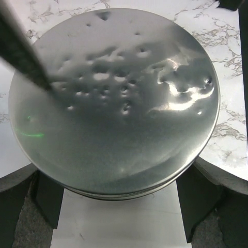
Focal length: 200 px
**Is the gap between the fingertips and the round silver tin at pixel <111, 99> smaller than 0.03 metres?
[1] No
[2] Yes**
1

